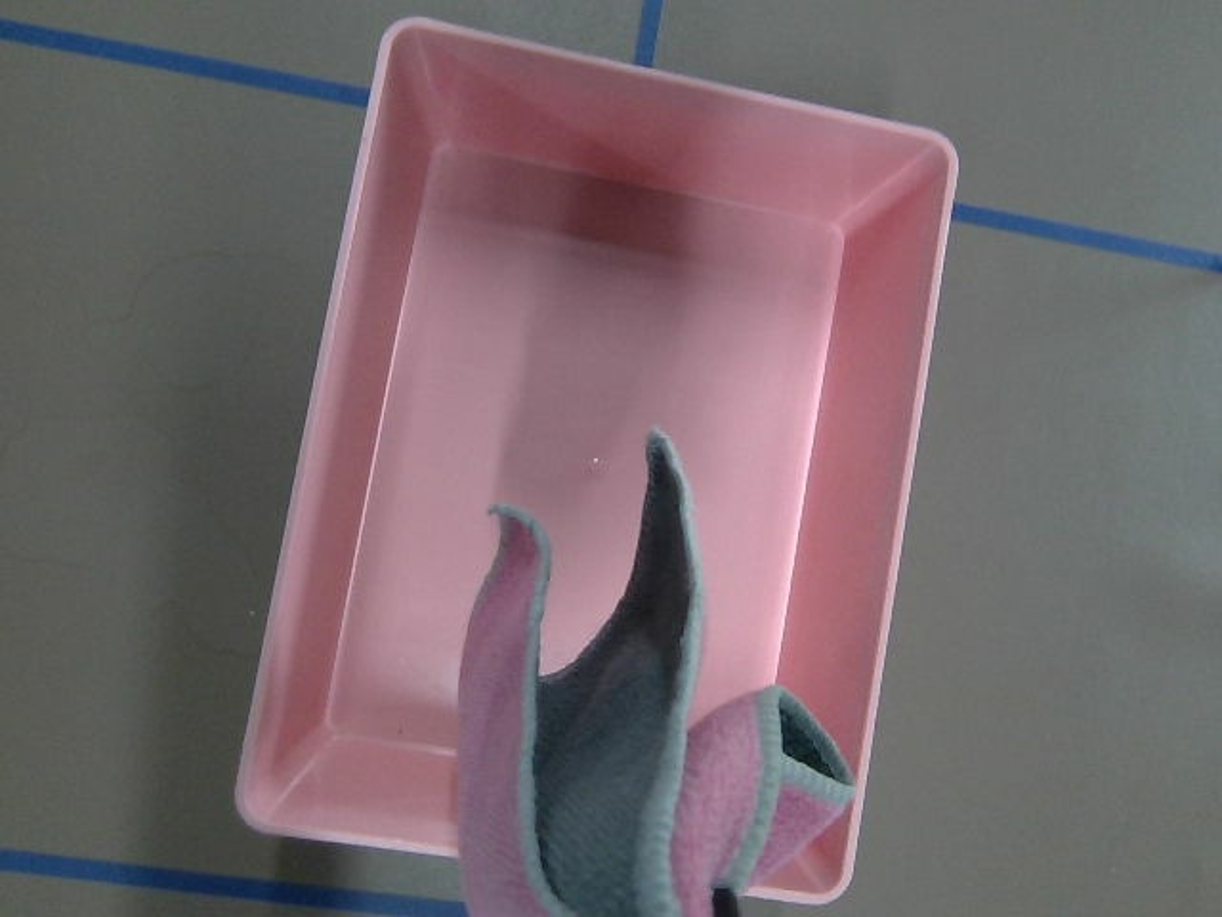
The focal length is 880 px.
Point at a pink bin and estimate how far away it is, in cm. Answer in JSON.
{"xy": [596, 253], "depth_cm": 46.1}
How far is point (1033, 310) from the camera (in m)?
0.485
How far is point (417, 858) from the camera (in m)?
0.439
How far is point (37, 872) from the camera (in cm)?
42.1
